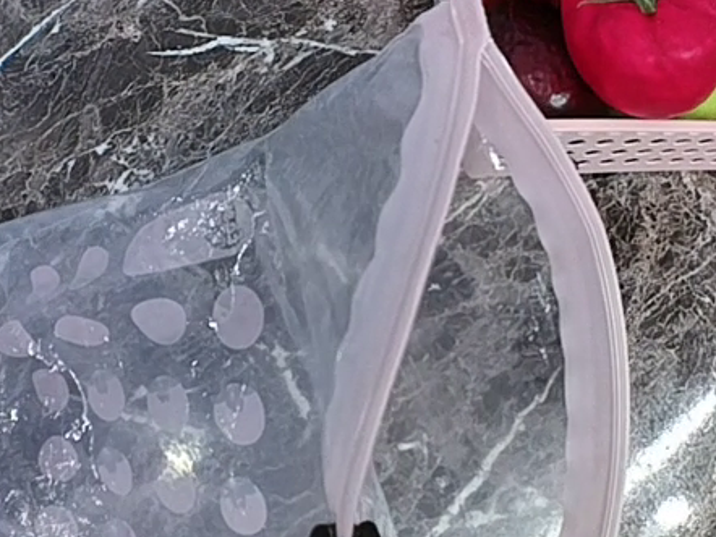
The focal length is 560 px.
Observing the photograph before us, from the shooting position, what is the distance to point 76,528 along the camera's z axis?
254mm

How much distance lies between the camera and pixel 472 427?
26.8cm

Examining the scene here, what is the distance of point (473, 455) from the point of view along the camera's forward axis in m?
0.27

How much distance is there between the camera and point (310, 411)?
253 millimetres

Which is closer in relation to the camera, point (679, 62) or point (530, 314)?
point (679, 62)

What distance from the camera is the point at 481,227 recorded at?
0.29m

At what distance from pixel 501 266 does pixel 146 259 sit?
0.19 metres

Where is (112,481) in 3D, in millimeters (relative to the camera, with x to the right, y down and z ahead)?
(-127, 112, 257)

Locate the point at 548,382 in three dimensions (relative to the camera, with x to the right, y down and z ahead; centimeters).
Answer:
(9.8, 5.9, 27.1)

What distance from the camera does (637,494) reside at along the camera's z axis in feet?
0.84

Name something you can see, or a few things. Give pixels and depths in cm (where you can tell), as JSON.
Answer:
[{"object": "pale pink zipper", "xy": [399, 249]}, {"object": "basket", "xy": [703, 146], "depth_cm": 24.0}]

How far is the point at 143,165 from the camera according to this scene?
0.980 ft

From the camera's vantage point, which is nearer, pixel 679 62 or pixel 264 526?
pixel 679 62

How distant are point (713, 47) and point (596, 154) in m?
0.09

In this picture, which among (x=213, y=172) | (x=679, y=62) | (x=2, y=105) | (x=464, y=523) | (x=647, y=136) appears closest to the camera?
(x=679, y=62)

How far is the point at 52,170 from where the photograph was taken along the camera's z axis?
30.0cm

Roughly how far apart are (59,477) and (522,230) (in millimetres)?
285

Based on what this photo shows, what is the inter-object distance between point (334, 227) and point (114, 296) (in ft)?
0.40
